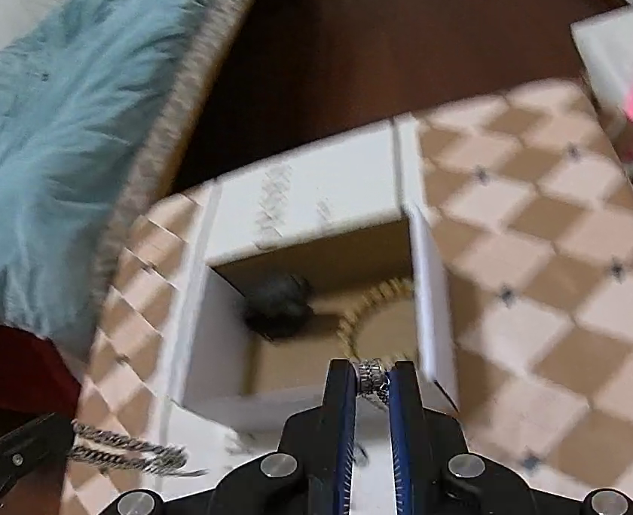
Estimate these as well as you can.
Say how much deeper the spot at pixel (178, 126) sits than the spot at pixel (302, 473). [m] Digits only.
0.761
Compute the depth of the spot at pixel (356, 231) in camera coordinates. [m] Digits only.
0.323
Depth-wise, the spot at pixel (365, 165) or the spot at pixel (322, 117): which comes first?
spot at pixel (365, 165)
Where along the depth axis is the spot at pixel (446, 86), counting from the camera? [m] Digits only.
1.181
Looking at this photo, what's the depth of the spot at pixel (589, 187)? [m] Digits only.
0.319
Give an estimate of the distance between the spot at pixel (356, 231) and the spot at pixel (446, 86). [m] Digits only.
1.023
